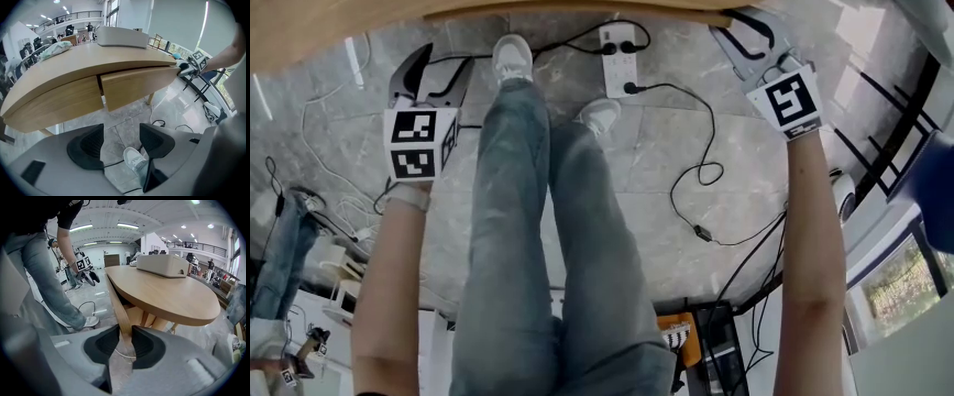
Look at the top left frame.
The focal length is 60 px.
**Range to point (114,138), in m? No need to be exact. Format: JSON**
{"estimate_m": 0.40}

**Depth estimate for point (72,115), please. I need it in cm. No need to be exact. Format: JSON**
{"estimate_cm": 14}

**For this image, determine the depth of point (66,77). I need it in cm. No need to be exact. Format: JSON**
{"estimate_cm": 7}

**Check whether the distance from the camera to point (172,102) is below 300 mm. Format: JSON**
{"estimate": false}

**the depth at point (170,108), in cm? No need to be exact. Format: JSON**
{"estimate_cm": 61}

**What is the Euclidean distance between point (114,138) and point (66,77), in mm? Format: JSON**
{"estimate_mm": 462}

